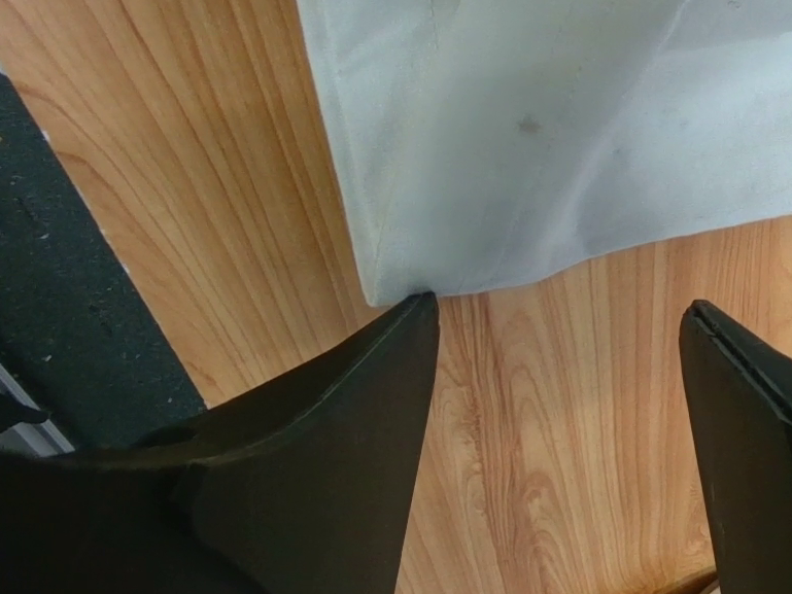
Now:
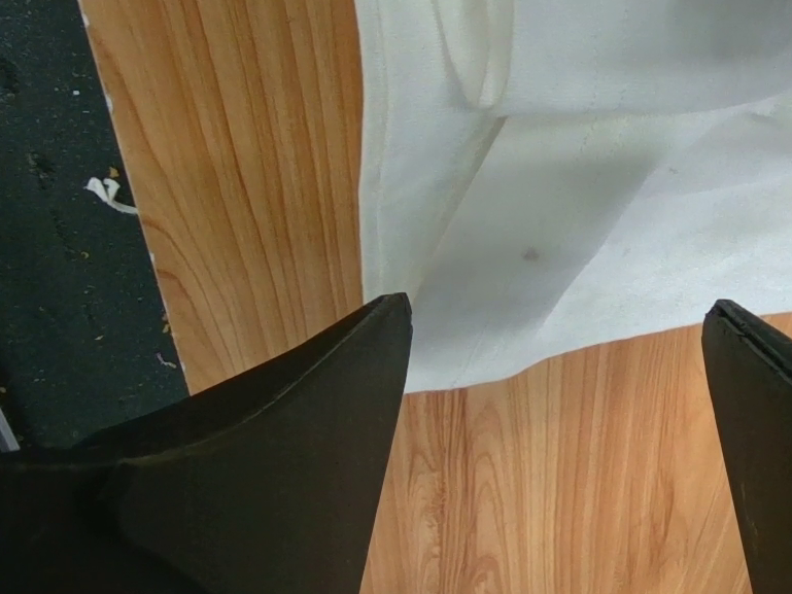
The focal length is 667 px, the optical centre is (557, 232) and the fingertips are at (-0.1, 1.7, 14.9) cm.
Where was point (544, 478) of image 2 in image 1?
[597, 393]
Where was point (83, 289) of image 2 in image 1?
[10, 180]
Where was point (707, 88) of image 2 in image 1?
out of view
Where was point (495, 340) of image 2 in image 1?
[504, 237]
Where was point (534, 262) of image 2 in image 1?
[534, 134]
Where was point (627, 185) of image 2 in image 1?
[653, 20]
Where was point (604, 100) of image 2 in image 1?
out of view
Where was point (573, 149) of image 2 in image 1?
out of view
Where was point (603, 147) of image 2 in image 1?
out of view
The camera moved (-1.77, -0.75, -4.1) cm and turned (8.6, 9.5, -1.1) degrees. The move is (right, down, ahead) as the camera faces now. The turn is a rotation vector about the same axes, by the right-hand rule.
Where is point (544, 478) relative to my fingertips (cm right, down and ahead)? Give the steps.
Match in image 1: (597, 393)
Lens distortion: small
Without the rotation = (597, 393) rotated by (-8.6, -9.5, 1.1) degrees = (481, 505)
Shift in x = 481 - 544 = -63 px
Pixels from centre = 481 - 557 = -76 px
Depth = (focal length × move right - pixels from centre × move ahead) / shift = (667 × (-1.77) - (-76) × (-4.1)) / (-63) = (-1180.59 - 311.6) / (-63) = -1492.19 / (-63) = 23.7 cm
Right of the camera = (x - centre x) × depth / focal length = (544 - 557) × 23.7 / 667 = -0.5 cm
Down from the camera = (y - centre y) × depth / focal length = (478 - 232) × 23.7 / 667 = 8.7 cm
Offset = (right, down, depth) - fingertips = (-0.5, 8.7, 23.7) - (-0.1, 1.7, 14.9) = (-0.4, 7.0, 8.8) cm
Between the fingers? no
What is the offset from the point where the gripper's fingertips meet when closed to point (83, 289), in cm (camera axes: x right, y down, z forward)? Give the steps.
Match in image 1: (10, 180)
Lens distortion: small
Without the rotation = (10, 180) rotated by (-8.6, -9.5, 1.1) degrees = (-205, 267)
Shift in x = -205 - 83 = -288 px
Pixels from centre = -205 - 557 = -762 px
Depth = (focal length × move right - pixels from centre × move ahead) / shift = (667 × (-1.77) - (-762) × (-4.1)) / (-288) = (-1180.59 - 3124.2) / (-288) = -4304.79 / (-288) = 14.9 cm
Right of the camera = (x - centre x) × depth / focal length = (83 - 557) × 14.9 / 667 = -10.6 cm
Down from the camera = (y - centre y) × depth / focal length = (289 - 232) × 14.9 / 667 = 1.3 cm
Offset = (right, down, depth) - fingertips = (-10.6, 1.3, 14.9) - (-0.1, 1.7, 14.9) = (-10.5, -0.4, 0.0) cm
Between the fingers? no
